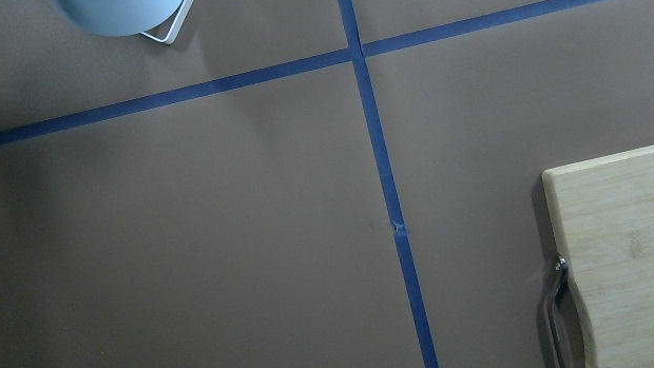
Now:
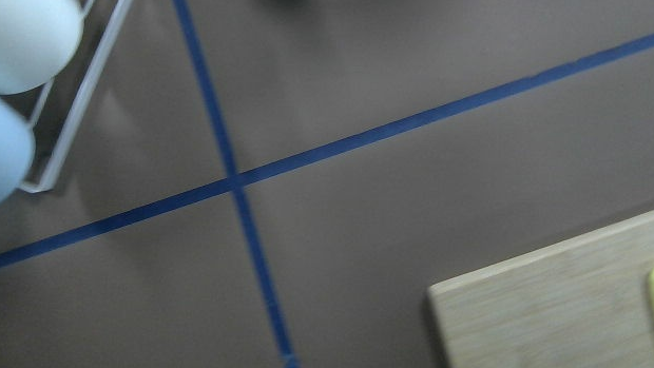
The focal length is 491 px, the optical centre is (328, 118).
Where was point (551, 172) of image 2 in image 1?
out of view
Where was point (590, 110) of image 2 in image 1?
out of view
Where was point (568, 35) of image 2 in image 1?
out of view
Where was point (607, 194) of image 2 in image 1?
out of view
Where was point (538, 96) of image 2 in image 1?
out of view
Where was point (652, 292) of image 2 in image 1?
out of view
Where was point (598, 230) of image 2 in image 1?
out of view
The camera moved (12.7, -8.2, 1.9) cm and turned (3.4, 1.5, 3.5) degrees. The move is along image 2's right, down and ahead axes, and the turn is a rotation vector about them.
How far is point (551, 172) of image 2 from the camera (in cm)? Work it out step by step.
In image 1: out of view, so can't triangulate
Estimated depth ≈ 36.5 cm
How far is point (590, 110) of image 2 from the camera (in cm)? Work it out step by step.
In image 1: out of view, so can't triangulate
Estimated depth ≈ 36.8 cm
